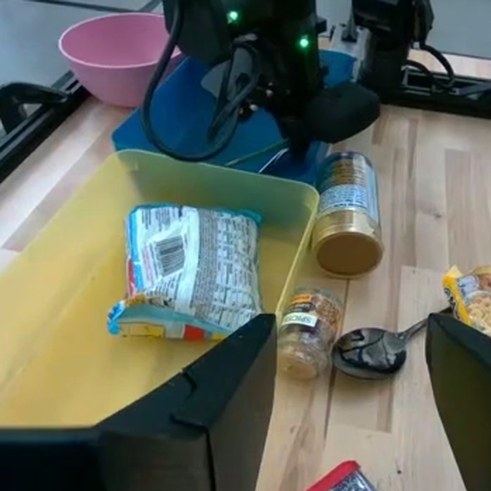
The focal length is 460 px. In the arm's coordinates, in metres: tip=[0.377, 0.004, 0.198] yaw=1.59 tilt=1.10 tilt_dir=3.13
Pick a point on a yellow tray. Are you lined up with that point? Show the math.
Yellow tray: at (30, 332)
Where the gripper would land if lowered straight down: below the picture
Error right in the picture: about -0.209 m
Error up in the picture: about 0.123 m
Picture right, in the arm's axes = (cos(yaw), sin(yaw)) = (cos(1.59), sin(1.59)) = (-0.019, 1.000)
Picture up, in the arm's axes = (-sin(yaw), cos(yaw)) = (-1.000, -0.019)
Move = error right * picture right + error up * picture up = -0.209 * (-0.019, 1.000) + 0.123 * (-1.000, -0.019) = (-0.119, -0.211) m
New position = tip + move = (0.377, 0.004) + (-0.119, -0.211) = (0.258, -0.207) m
Distance to move = sqrt((-0.119)^2 + (-0.211)^2) = 0.242 m
Lined up (within 0.02 m)? 0.242 >= 0.02, so no
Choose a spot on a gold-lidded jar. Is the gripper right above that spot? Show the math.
Gold-lidded jar: at (348, 211)
Where the gripper would land if lowered straight down: below the picture
Error right in the picture: about 0.025 m
Error up in the picture: about 0.217 m
Picture right, in the arm's axes = (cos(yaw), sin(yaw)) = (cos(1.59), sin(1.59)) = (-0.019, 1.000)
Picture up, in the arm's axes = (-sin(yaw), cos(yaw)) = (-1.000, -0.019)
Move = error right * picture right + error up * picture up = 0.025 * (-0.019, 1.000) + 0.217 * (-1.000, -0.019) = (-0.217, 0.021) m
New position = tip + move = (0.377, 0.004) + (-0.217, 0.021) = (0.160, 0.025) m
Distance to move = sqrt((-0.217)^2 + 0.021^2) = 0.218 m
Lined up (within 0.02 m)? 0.218 >= 0.02, so no
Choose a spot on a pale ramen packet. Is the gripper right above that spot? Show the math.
Pale ramen packet: at (194, 269)
Where the gripper would land if lowered straight down: below the picture
Error right in the picture: about -0.086 m
Error up in the picture: about 0.151 m
Picture right, in the arm's axes = (cos(yaw), sin(yaw)) = (cos(1.59), sin(1.59)) = (-0.019, 1.000)
Picture up, in the arm's axes = (-sin(yaw), cos(yaw)) = (-1.000, -0.019)
Move = error right * picture right + error up * picture up = -0.086 * (-0.019, 1.000) + 0.151 * (-1.000, -0.019) = (-0.149, -0.089) m
New position = tip + move = (0.377, 0.004) + (-0.149, -0.089) = (0.228, -0.085) m
Distance to move = sqrt((-0.149)^2 + (-0.089)^2) = 0.174 m
Lined up (within 0.02 m)? 0.174 >= 0.02, so no
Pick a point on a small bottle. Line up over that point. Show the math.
Small bottle: at (305, 329)
Where the gripper would land if lowered straight down: below the picture
Error right in the picture: about -0.007 m
Error up in the picture: about 0.115 m
Picture right, in the arm's axes = (cos(yaw), sin(yaw)) = (cos(1.59), sin(1.59)) = (-0.019, 1.000)
Picture up, in the arm's axes = (-sin(yaw), cos(yaw)) = (-1.000, -0.019)
Move = error right * picture right + error up * picture up = -0.007 * (-0.019, 1.000) + 0.115 * (-1.000, -0.019) = (-0.115, -0.009) m
New position = tip + move = (0.377, 0.004) + (-0.115, -0.009) = (0.262, -0.005) m
Distance to move = sqrt((-0.115)^2 + (-0.009)^2) = 0.115 m
Already lined up (within 0.02 m)? 0.115 >= 0.02, so no
